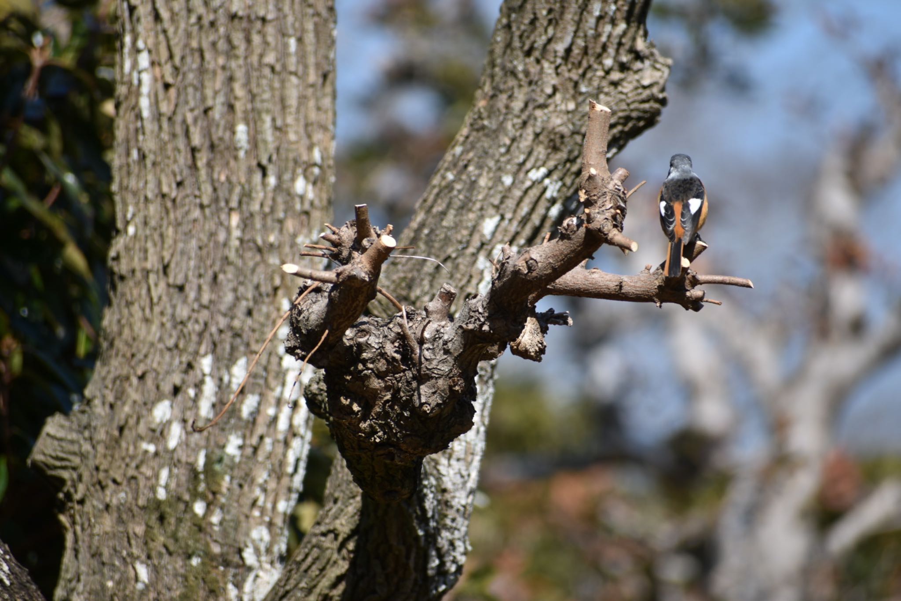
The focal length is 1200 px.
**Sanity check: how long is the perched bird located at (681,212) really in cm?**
~13 cm

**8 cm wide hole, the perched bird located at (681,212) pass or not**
Yes

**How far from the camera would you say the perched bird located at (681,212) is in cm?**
~126 cm

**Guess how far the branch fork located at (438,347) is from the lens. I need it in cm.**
~125 cm

